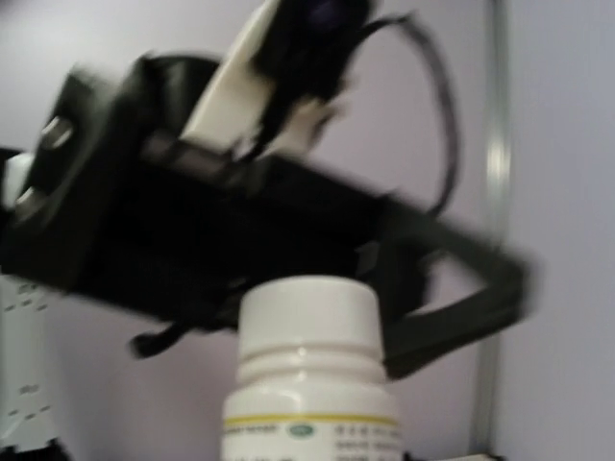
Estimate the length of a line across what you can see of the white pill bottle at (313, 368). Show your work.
True size ≈ 2.6 cm
Edge pixels: (239, 368), (383, 368)
Apparent size = 383 - 239 = 144 px
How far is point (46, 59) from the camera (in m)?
0.691
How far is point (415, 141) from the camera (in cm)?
88.1
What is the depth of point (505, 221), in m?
0.918
